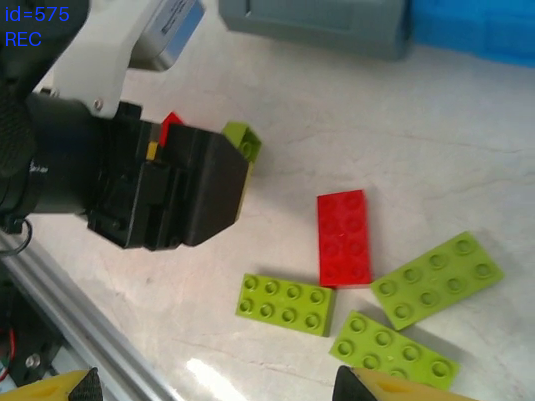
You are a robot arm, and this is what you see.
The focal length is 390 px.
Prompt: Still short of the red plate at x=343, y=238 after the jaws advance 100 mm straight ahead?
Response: yes

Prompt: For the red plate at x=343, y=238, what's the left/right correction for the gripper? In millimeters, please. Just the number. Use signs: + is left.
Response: -86

